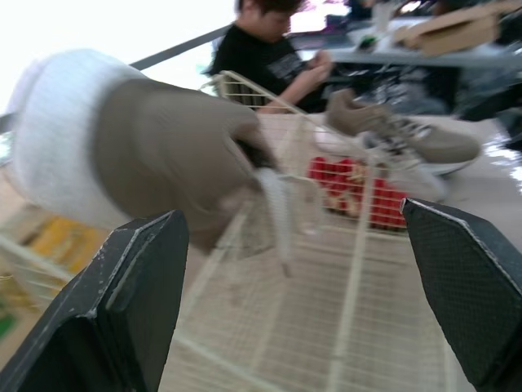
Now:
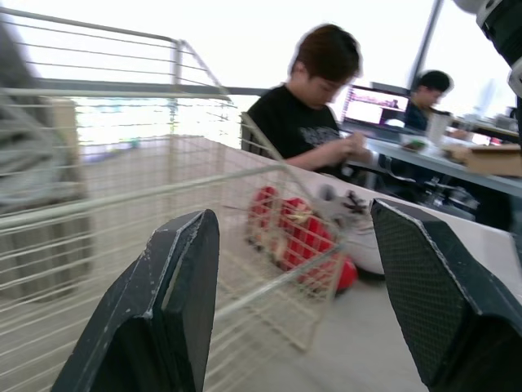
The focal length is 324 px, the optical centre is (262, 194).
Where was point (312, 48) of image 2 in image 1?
out of view
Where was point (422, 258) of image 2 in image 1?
on the gripper
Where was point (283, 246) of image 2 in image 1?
[356, 202]
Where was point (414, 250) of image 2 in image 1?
on the gripper
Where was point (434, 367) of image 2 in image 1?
on the gripper
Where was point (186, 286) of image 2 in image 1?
on the gripper
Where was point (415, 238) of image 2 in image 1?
on the gripper
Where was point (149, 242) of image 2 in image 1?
on the gripper
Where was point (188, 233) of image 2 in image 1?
on the gripper
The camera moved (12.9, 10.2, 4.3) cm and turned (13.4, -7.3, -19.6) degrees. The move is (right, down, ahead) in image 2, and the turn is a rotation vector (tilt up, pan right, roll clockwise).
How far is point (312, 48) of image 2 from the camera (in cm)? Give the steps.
Match in image 1: out of view, so can't triangulate
Depth ≈ 92.7 cm
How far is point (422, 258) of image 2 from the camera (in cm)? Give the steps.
Match in image 1: it moves with the camera, so can't triangulate
Depth ≈ 7.1 cm
